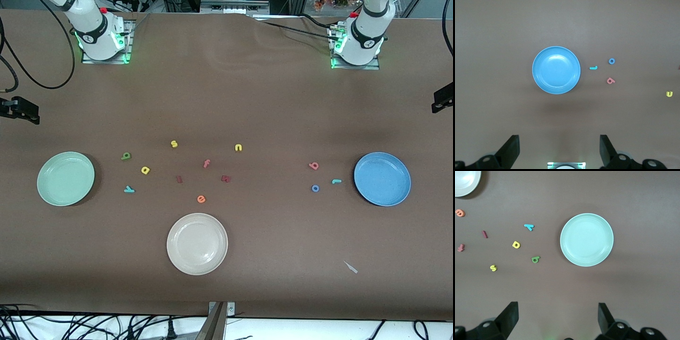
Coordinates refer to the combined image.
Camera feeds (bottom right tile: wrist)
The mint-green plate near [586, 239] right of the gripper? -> Yes
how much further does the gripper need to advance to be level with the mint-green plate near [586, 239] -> 372 millimetres
